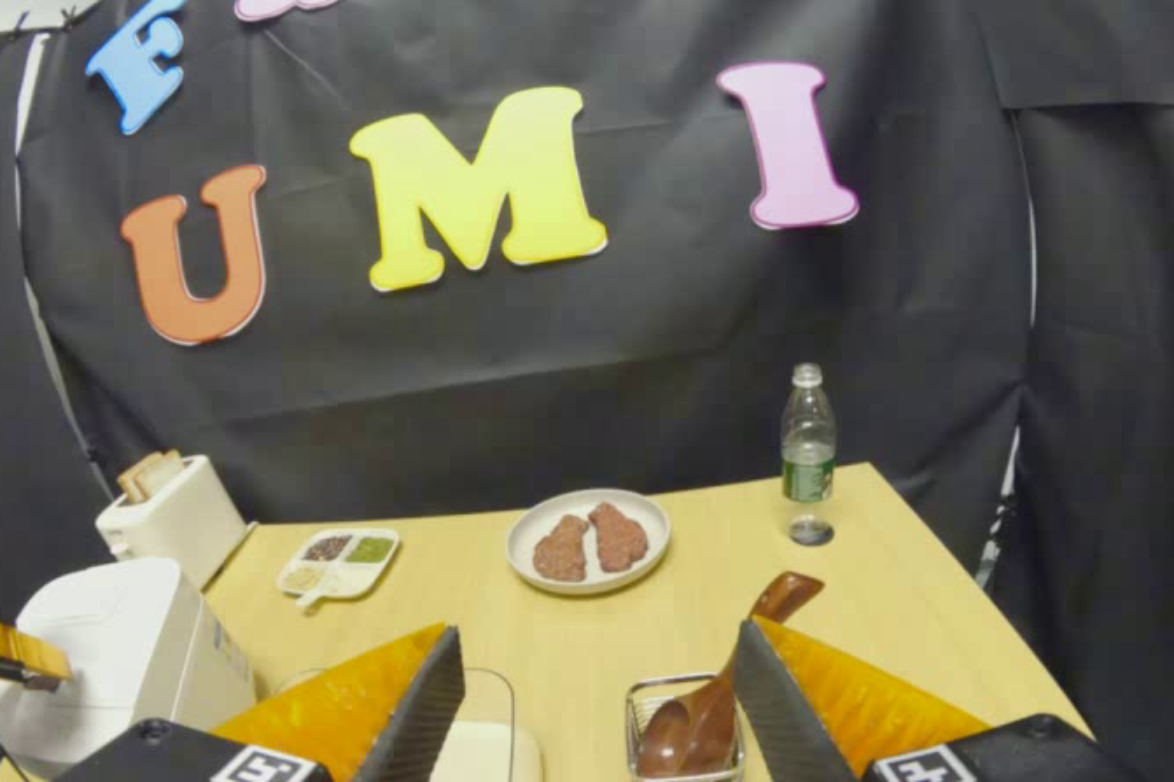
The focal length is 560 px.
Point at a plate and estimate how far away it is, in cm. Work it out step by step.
Location: (578, 502)
Edge pixels: (506, 547), (668, 537)
Span in pixels = sqrt((668 - 506)^2 + (547 - 537)^2) = 162 px
Physical span: about 19.8 cm
Depth = focal length * physical span / span in pixels = 560 * 19.8 / 162 = 68.4 cm
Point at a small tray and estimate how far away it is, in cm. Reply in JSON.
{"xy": [321, 576], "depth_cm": 64.3}
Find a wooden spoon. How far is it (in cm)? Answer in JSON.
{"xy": [686, 742], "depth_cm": 29.4}
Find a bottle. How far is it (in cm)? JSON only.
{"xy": [810, 427], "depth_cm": 56.3}
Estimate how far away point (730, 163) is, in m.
0.728
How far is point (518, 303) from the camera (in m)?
0.795
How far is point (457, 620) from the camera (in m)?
0.562
